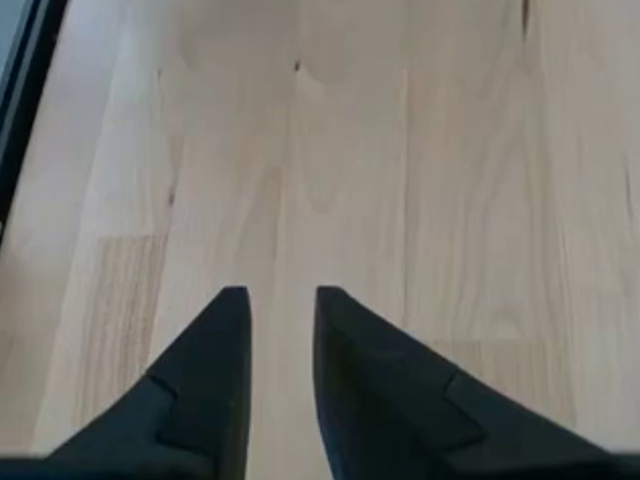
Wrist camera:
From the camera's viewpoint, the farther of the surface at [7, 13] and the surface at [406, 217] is the surface at [7, 13].
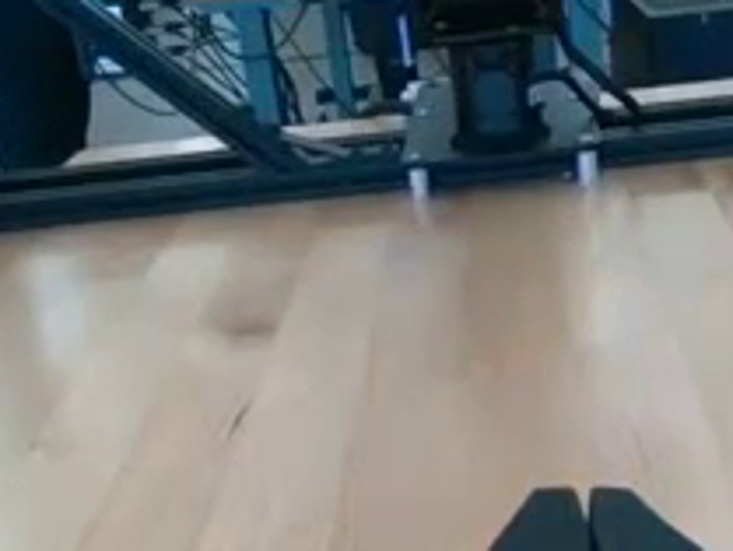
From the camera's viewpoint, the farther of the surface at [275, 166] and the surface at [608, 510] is the surface at [275, 166].
